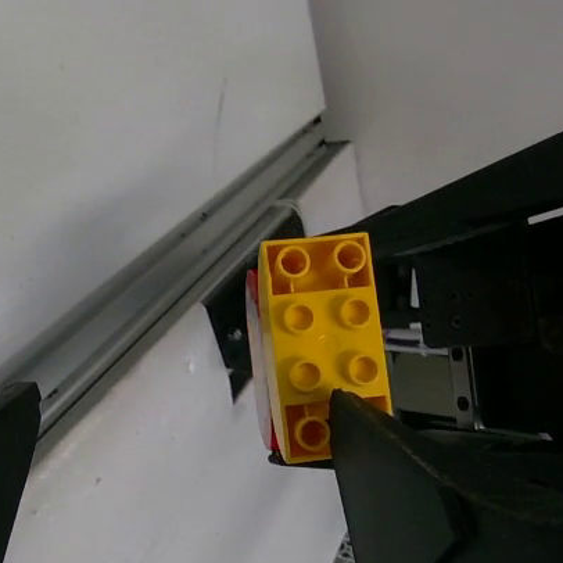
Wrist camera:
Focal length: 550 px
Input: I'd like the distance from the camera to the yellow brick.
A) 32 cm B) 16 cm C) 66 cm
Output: B
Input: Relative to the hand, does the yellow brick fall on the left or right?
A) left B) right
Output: B
